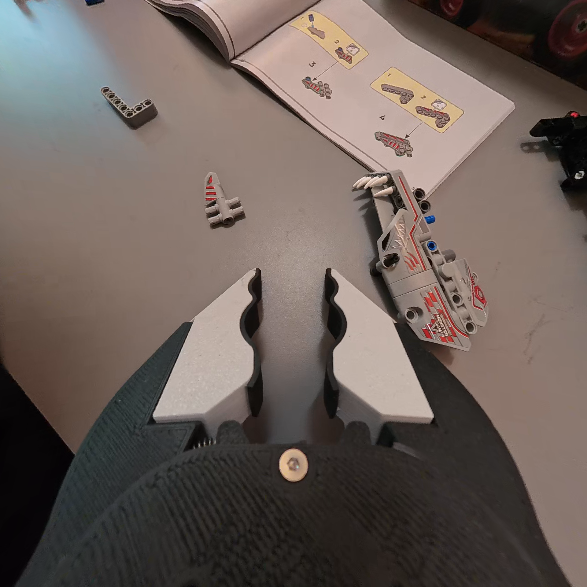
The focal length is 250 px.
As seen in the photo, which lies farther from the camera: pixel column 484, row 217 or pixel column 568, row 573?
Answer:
Pixel column 484, row 217.
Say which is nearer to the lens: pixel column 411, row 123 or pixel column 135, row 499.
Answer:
Pixel column 135, row 499.
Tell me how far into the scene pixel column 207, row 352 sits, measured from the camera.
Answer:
0.080 metres.
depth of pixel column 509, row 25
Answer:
0.199 metres.
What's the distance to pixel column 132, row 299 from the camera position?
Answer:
0.150 metres.
